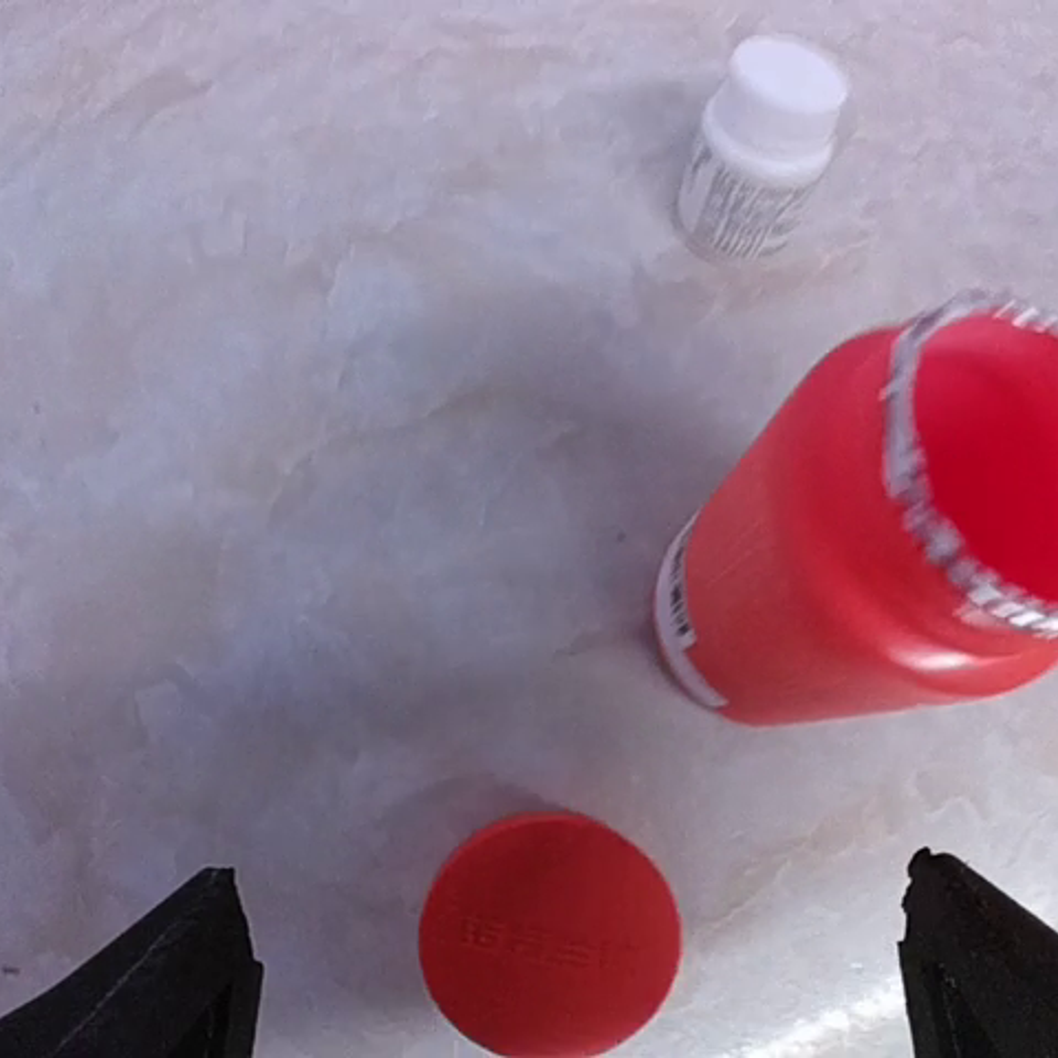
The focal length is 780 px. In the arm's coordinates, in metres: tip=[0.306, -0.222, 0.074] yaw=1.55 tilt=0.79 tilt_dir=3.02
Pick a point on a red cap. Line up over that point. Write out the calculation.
Red cap: at (552, 926)
Where the gripper would land: (550, 877)
Gap right in the picture ≈ 0.000 m
Gap up in the picture ≈ -0.009 m
Picture right, in the arm's axes = (cos(yaw), sin(yaw)) = (cos(1.55), sin(1.55)) = (0.021, 1.000)
Picture up, in the arm's axes = (-sin(yaw), cos(yaw)) = (-1.000, 0.021)
Move = gap right × picture right + gap up × picture up = 0.000 × (0.021, 1.000) + (-0.009) × (-1.000, 0.021) = (0.009, 0.000) m
Target = tip + move = (0.306, -0.222) + (0.009, 0.000) = (0.315, -0.222) m
Distance to move = √(0.009² + 0.000²) = 0.009 m
Lined up to begin with (within 0.02 m)? 0.009 < 0.02, so yes
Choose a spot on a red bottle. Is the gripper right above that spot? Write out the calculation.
Red bottle: at (973, 452)
Where the gripper would land: (550, 877)
Gap right in the picture ≈ 0.051 m
Gap up in the picture ≈ 0.056 m
Picture right, in the arm's axes = (cos(yaw), sin(yaw)) = (cos(1.55), sin(1.55)) = (0.021, 1.000)
Picture up, in the arm's axes = (-sin(yaw), cos(yaw)) = (-1.000, 0.021)
Move = gap right × picture right + gap up × picture up = 0.051 × (0.021, 1.000) + 0.056 × (-1.000, 0.021) = (-0.055, 0.052) m
Target = tip + move = (0.306, -0.222) + (-0.055, 0.052) = (0.251, -0.170) m
Distance to move = √((-0.055)² + 0.052²) = 0.076 m
Lined up (within 0.02 m)? 0.076 ≥ 0.02, so no
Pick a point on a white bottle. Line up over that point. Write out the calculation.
White bottle: at (763, 148)
Where the gripper would land: (550, 877)
Gap right in the picture ≈ 0.049 m
Gap up in the picture ≈ 0.153 m
Picture right, in the arm's axes = (cos(yaw), sin(yaw)) = (cos(1.55), sin(1.55)) = (0.021, 1.000)
Picture up, in the arm's axes = (-sin(yaw), cos(yaw)) = (-1.000, 0.021)
Move = gap right × picture right + gap up × picture up = 0.049 × (0.021, 1.000) + 0.153 × (-1.000, 0.021) = (-0.152, 0.052) m
Target = tip + move = (0.306, -0.222) + (-0.152, 0.052) = (0.154, -0.170) m
Distance to move = √((-0.152)² + 0.052²) = 0.161 m
Lined up to begin with (within 0.02 m)? 0.161 ≥ 0.02, so no
